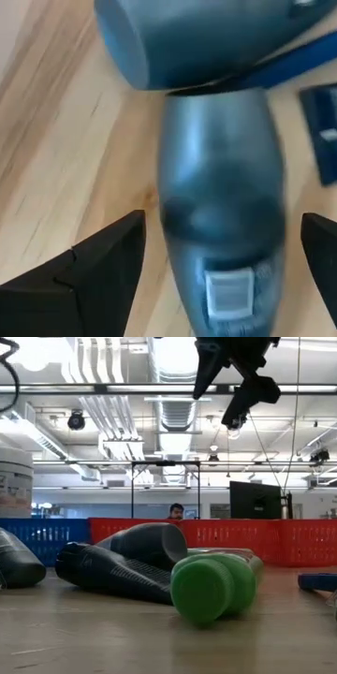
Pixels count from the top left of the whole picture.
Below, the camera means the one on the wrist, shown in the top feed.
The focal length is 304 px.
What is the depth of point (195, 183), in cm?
10.1
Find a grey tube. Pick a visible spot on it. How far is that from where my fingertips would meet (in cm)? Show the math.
Where the fingertips would meet: at (225, 224), depth ≈ 11.0 cm
Grey tube: at (217, 211), depth ≈ 10.3 cm
Forward = object depth − fingertip depth = 10.3 − 11.0 = -0.7 cm
Right of the fingertips ≈ -0.3 cm
Down from the fingertips ≈ -0.6 cm
Total distance = √(forward² + right² + down²) = √((-0.7)² + (-0.3)² + (-0.6)²) = 1.0 cm
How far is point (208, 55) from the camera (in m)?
0.10
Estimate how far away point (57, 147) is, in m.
0.12
